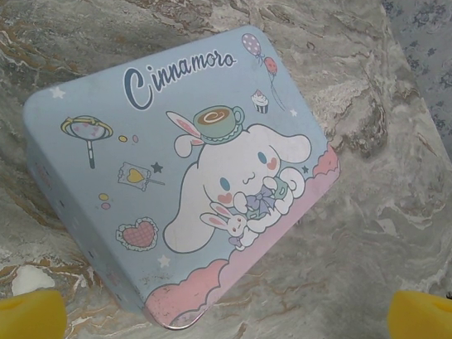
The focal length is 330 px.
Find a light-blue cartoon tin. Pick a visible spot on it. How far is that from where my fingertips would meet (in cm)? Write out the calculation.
Where the fingertips would meet: at (221, 307), depth ≈ 9.3 cm
Light-blue cartoon tin: at (184, 170), depth ≈ 17.3 cm
Forward = object depth − fingertip depth = 17.3 − 9.3 = 8.0 cm
Right of the fingertips ≈ -1.8 cm
Down from the fingertips ≈ -4.3 cm
Distance = √(forward² + right² + down²) = √(8.0² + (-1.8)² + (-4.3)²) = 9.3 cm
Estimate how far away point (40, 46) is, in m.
0.223
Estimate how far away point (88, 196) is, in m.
0.145
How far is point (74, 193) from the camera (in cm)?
14.2
